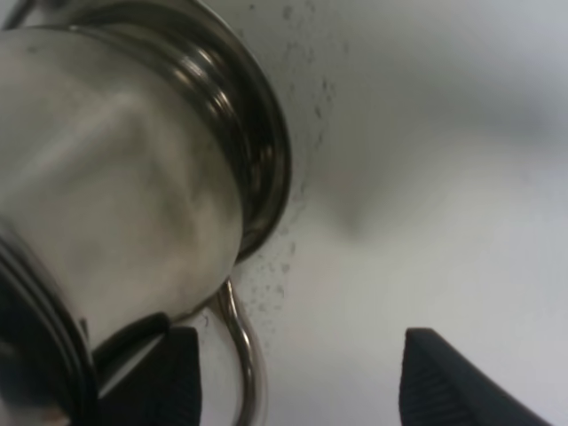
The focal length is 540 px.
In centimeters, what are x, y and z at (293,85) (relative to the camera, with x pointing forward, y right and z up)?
(14.3, 0.1, 3.5)

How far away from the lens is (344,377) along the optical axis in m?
0.203

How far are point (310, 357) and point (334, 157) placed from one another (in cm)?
8.5

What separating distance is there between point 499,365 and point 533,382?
1.2 centimetres

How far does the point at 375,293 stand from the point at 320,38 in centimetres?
8.3

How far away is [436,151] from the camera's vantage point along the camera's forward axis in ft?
0.469

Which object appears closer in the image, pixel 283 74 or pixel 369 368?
pixel 283 74

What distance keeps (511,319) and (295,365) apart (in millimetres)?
81

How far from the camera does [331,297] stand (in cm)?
18.2

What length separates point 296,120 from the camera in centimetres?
14.9

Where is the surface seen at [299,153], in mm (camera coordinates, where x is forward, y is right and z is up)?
(154, 3, 18)

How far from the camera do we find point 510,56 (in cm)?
12.6

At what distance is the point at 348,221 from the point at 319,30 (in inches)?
2.23

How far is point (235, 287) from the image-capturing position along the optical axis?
0.628 ft

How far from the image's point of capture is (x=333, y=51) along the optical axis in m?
0.136

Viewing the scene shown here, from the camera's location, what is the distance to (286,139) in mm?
153

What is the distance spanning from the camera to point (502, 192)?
144 millimetres

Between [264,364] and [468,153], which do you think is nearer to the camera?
[468,153]

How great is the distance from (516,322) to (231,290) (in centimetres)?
9.4

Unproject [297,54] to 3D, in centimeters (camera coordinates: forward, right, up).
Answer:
(13.8, 0.2, 4.2)

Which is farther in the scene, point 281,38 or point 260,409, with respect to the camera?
point 260,409
